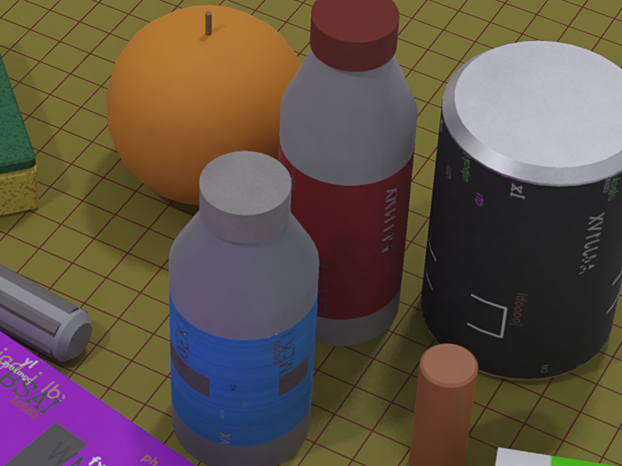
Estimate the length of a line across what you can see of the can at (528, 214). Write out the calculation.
Physical size ≈ 12.7 cm
Edges: (511, 379), (547, 41)
Apparent size = √((547 − 511)² + (379 − 41)²) = 340 px
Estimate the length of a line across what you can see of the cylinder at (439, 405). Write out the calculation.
Physical size ≈ 2.0 cm
Edges: (415, 403), (471, 409)
Apparent size = √((471 − 415)² + (409 − 403)²) = 56 px
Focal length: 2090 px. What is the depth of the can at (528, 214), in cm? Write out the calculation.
Distance = focal length × physical size ÷ apparent size = 2090 × 12.7 ÷ 340 = 78.1 cm
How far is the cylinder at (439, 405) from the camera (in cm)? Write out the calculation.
Distance = focal length × physical size ÷ apparent size = 2090 × 2.0 ÷ 56 = 74.6 cm
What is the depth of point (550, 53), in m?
0.745
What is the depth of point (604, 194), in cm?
71.4
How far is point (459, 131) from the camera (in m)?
0.717
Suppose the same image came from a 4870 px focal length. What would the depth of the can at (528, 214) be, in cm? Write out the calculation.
Distance = focal length × physical size ÷ apparent size = 4870 × 12.7 ÷ 340 = 181.9 cm
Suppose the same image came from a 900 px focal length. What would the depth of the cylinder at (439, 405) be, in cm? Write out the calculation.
Distance = focal length × physical size ÷ apparent size = 900 × 2.0 ÷ 56 = 32.1 cm
